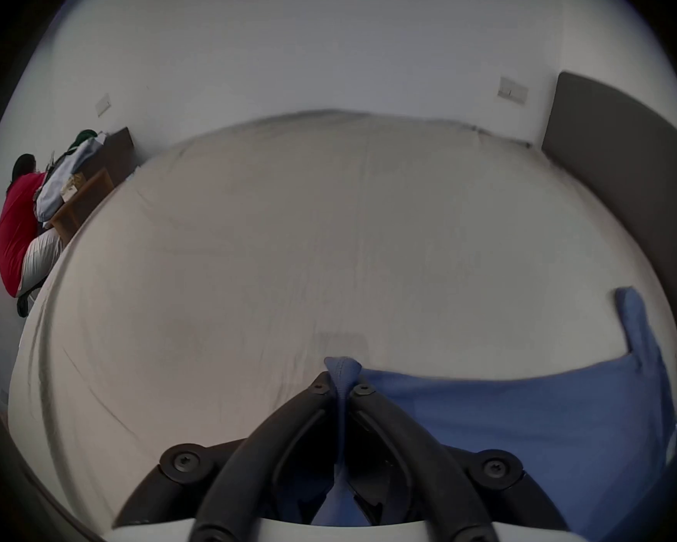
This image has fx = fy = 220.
Between the point at (x=421, y=146) and the point at (x=161, y=306), the greater distance from the camera belongs to the point at (x=421, y=146).
Between the point at (x=151, y=273) and the point at (x=426, y=291), the greater distance from the camera belongs to the point at (x=151, y=273).
Between the point at (x=472, y=253) and the point at (x=503, y=165), the greater distance from the camera belongs to the point at (x=503, y=165).
Relative to the camera, the point at (x=441, y=254) sits at a depth of 22.0 centimeters.
The straight-line distance between the point at (x=151, y=273) and the point at (x=421, y=146) is 59.7 centimeters.
Taking depth into account, the point at (x=161, y=306) and the point at (x=472, y=253) are 35.3 centimeters apart.
Taking depth into account, the point at (x=503, y=165) and the point at (x=426, y=291) are 52.9 centimeters apart.
